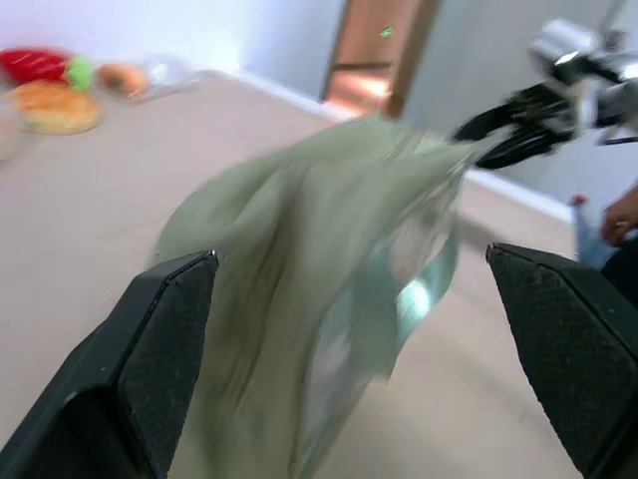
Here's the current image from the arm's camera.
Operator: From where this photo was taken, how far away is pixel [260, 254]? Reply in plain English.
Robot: Pixel [260, 254] is at a depth of 11.4 cm.
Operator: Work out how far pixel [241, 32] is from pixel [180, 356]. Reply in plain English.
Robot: Measured point to point, pixel [241, 32] and pixel [180, 356] are 93.9 cm apart.
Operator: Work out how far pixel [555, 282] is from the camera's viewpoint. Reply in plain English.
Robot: In this image, the depth of pixel [555, 282] is roughly 7.6 cm.
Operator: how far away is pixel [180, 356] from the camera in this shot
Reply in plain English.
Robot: The depth of pixel [180, 356] is 7.4 cm.
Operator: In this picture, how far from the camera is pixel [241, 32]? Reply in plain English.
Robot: The camera sees pixel [241, 32] at a depth of 86.8 cm.
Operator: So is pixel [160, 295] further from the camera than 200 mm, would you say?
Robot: no
